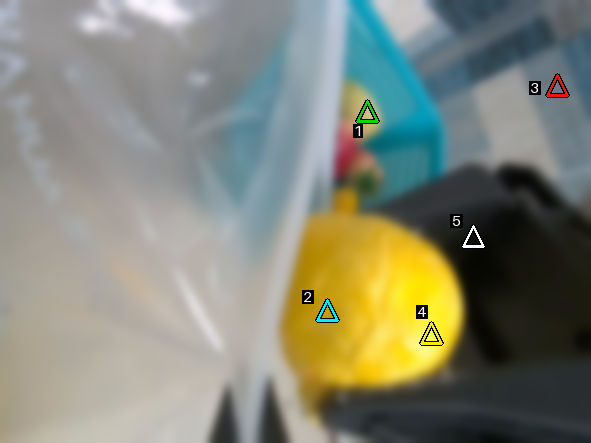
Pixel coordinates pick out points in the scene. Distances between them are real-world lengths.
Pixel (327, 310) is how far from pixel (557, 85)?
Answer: ~78.9 centimetres
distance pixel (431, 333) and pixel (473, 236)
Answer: ~6.7 centimetres
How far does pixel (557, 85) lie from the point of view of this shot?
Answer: ~68.9 centimetres
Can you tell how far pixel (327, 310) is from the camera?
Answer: ~9.6 centimetres
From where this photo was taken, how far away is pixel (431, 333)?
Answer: ~9.8 centimetres
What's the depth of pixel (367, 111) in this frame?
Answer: ~47.3 centimetres
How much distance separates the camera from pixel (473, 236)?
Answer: ~15.1 centimetres
